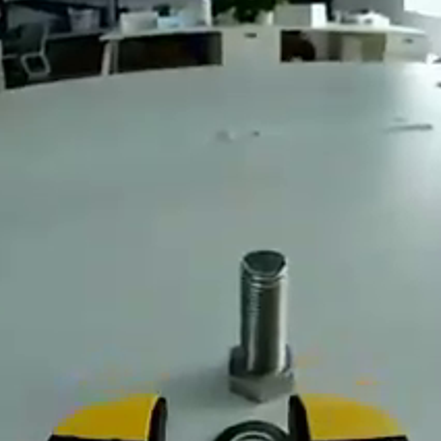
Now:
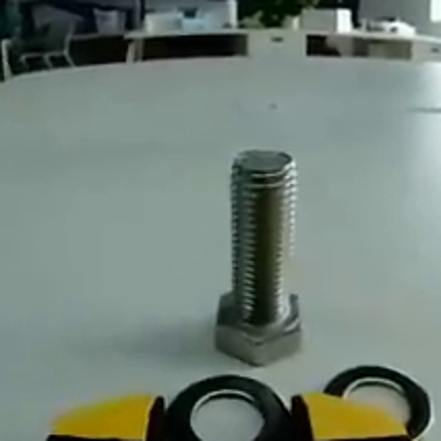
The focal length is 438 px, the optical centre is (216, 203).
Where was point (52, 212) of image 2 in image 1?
[66, 261]
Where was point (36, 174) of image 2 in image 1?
[42, 218]
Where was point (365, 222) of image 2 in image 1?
[344, 262]
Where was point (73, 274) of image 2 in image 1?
[98, 327]
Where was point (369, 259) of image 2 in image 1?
[348, 301]
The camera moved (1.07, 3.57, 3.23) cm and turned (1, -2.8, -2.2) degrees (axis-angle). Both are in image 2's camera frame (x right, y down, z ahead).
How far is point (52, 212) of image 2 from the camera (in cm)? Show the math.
In image 1: (66, 261)
Lens distortion: too large to triangulate
Depth by eye ~ 25.5 cm
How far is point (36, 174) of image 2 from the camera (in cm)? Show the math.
In image 1: (42, 218)
Lens distortion: too large to triangulate
Depth by eye ~ 32.0 cm
